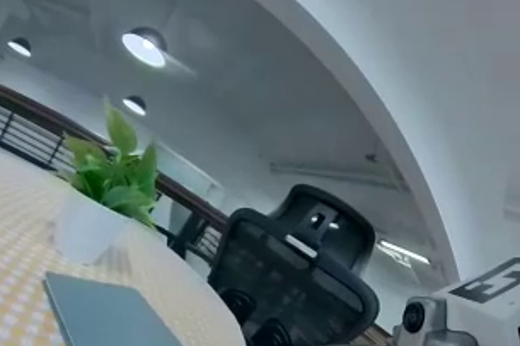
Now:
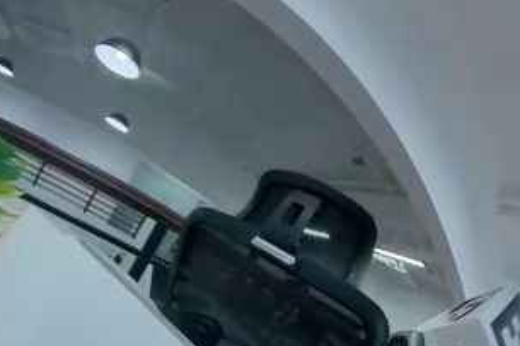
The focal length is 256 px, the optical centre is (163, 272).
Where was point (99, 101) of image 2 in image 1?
[118, 83]
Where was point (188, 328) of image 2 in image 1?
[229, 301]
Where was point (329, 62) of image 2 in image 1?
[350, 73]
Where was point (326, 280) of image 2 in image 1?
[337, 270]
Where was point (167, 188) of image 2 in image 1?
[181, 172]
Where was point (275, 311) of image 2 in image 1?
[298, 289]
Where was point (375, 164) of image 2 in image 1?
[385, 161]
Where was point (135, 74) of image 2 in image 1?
[161, 62]
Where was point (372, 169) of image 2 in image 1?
[383, 165]
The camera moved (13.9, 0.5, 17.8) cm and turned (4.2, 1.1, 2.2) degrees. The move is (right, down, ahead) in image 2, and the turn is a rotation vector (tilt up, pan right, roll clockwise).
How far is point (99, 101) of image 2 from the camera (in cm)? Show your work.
Match in image 1: (118, 83)
Lens distortion: too large to triangulate
Estimated depth ≈ 442.4 cm
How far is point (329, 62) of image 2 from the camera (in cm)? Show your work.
Match in image 1: (350, 73)
Lens distortion: too large to triangulate
Estimated depth ≈ 98.4 cm
